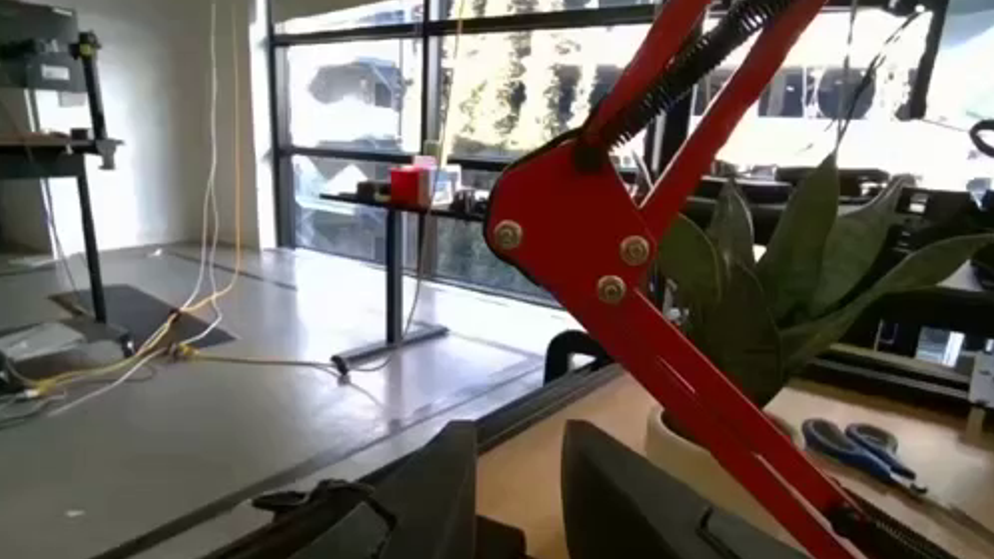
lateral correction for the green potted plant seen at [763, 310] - Right
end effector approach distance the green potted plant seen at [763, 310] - 24.0 cm
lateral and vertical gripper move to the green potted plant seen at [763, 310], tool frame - Right: 15.4 cm and down: 5.0 cm
